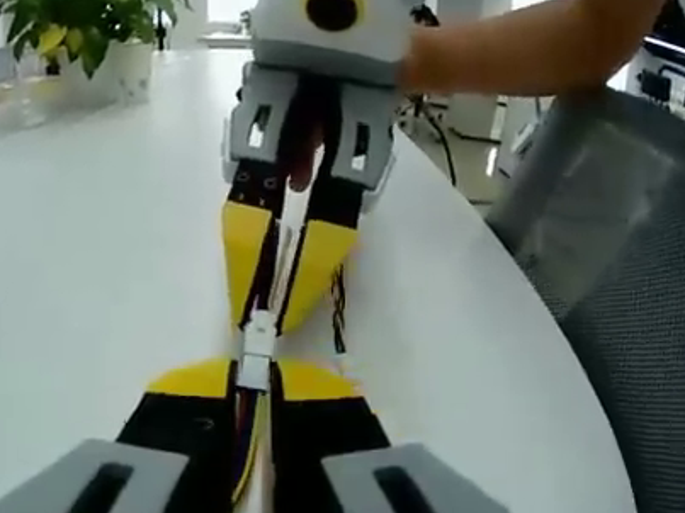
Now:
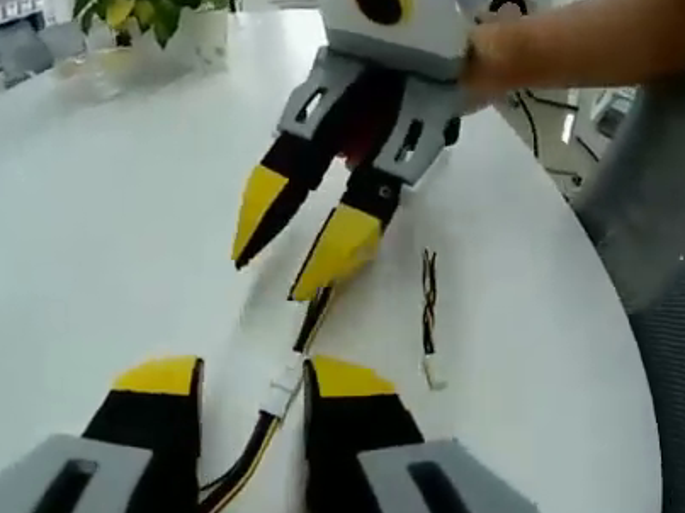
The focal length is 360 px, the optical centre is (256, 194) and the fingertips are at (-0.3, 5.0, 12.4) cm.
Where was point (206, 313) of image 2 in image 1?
[152, 335]
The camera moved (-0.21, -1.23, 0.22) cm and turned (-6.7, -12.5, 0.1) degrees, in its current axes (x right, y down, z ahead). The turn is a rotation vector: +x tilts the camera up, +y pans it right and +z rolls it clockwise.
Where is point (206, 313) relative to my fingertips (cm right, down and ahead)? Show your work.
Same point in image 1: (152, 335)
Lens distortion: too large to triangulate
Depth by eye ≈ 19.3 cm
Right of the camera ≈ -2.8 cm
Down from the camera ≈ 6.7 cm
From the fingertips = (right, down, depth) - fingertips = (-2.8, 6.7, 19.3) - (-0.3, 5.0, 12.4) = (-2.5, 1.7, 6.9) cm
Is that point where the fingertips would close? no
